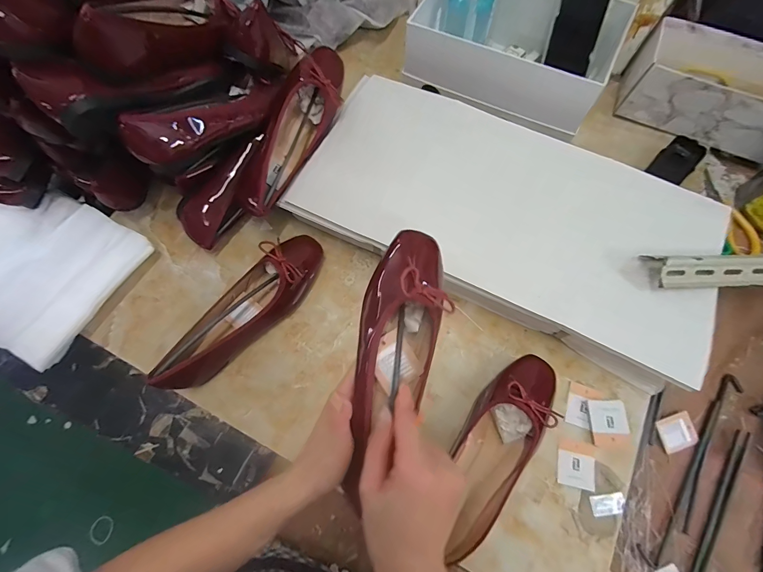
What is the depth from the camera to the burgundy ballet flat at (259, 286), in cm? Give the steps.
Opposite edges: (311, 236), (182, 389)
Actual span across the line of sight: about 26.1 cm
Apparent span = sqrt((311 - 182)^2 + (389 - 236)^2) = 200 px
Focal length: about 350 px
Depth = focal length * actual span / apparent span = 350 * 26.1 / 200 = 45.7 cm
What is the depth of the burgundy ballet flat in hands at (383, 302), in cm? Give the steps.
Opposite edges: (432, 236), (343, 490)
Actual span across the line of sight: about 24.7 cm
Apparent span = sqrt((432 - 343)^2 + (490 - 236)^2) = 269 px
Depth = focal length * actual span / apparent span = 350 * 24.7 / 269 = 32.1 cm
